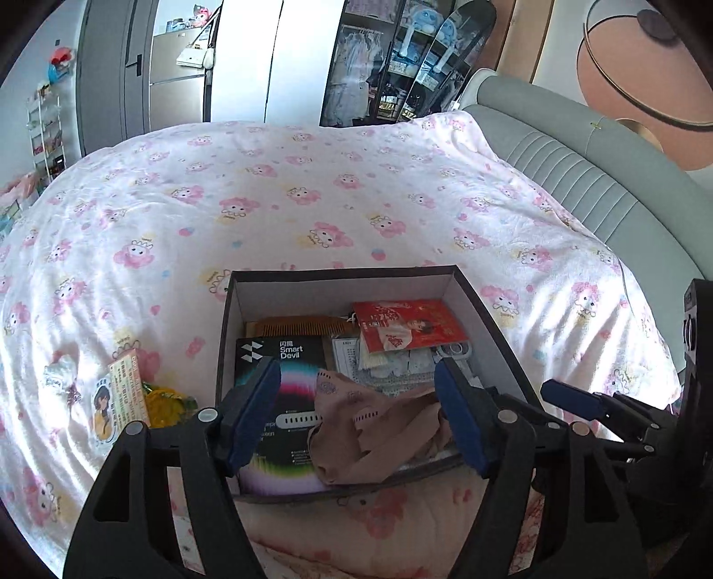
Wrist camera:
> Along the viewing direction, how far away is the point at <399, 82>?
Its depth is about 151.5 cm.
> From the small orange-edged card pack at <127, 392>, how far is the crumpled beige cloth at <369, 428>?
Around 25.6 cm.
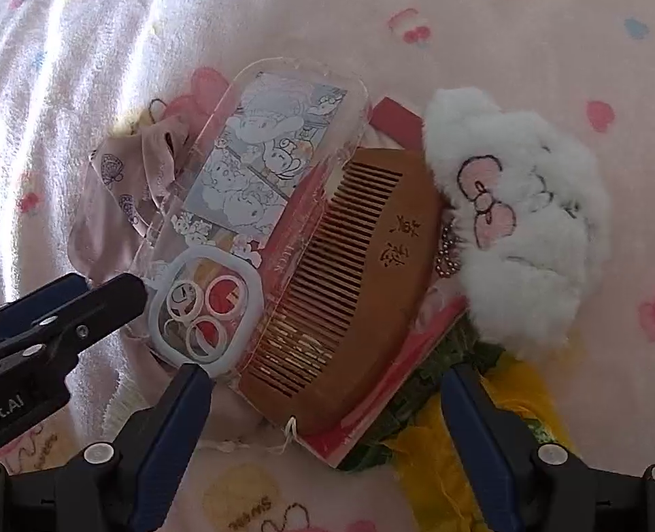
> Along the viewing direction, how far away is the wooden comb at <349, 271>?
Its depth is about 16.3 cm.
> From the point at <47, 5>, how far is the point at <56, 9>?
Around 2.5 cm.
